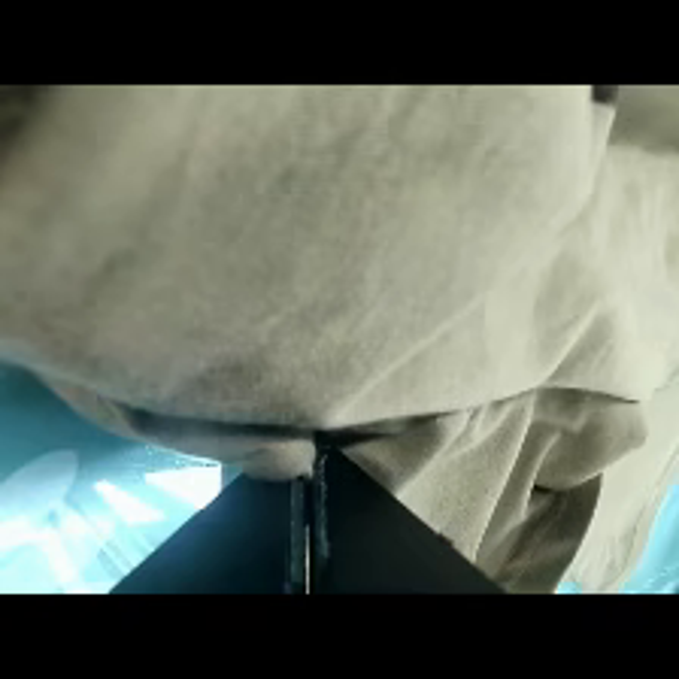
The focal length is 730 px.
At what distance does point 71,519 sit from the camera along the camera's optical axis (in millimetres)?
151

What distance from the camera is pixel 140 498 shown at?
0.526 feet

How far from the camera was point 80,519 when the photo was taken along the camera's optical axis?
152mm

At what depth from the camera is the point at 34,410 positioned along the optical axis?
136 mm

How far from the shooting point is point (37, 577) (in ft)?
0.491

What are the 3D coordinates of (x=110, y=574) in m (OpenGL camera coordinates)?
(-0.046, -0.050, -0.162)

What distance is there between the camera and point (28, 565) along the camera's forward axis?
5.80 inches

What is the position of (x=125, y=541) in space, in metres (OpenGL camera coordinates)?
(-0.043, -0.042, -0.162)

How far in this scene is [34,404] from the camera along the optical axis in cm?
13.6

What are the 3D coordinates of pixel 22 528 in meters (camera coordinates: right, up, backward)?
(-0.058, -0.035, -0.144)

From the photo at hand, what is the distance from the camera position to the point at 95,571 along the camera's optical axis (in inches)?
6.28

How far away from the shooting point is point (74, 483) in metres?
0.148
